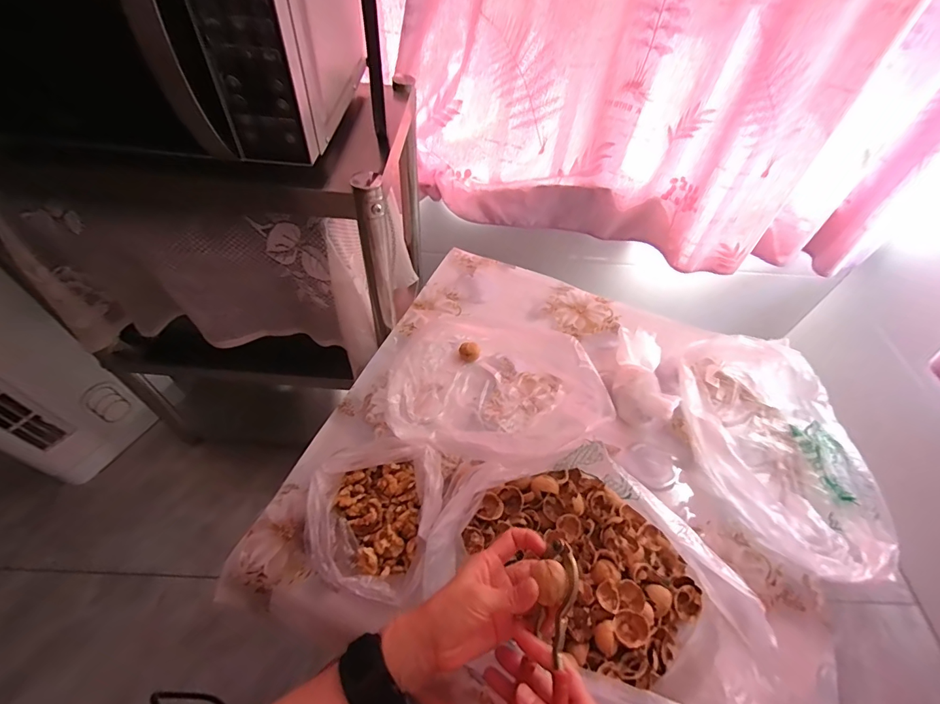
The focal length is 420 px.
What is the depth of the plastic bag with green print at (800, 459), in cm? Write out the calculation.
Endpoints: (712, 336), (848, 582)
Physical size ~ 37.7 cm
Apparent size = sqrt((848 - 712)**2 + (582 - 336)**2) = 281 px
Distance from the camera = focal length * physical size / apparent size = 420 * 37.7 / 281 = 56.3 cm
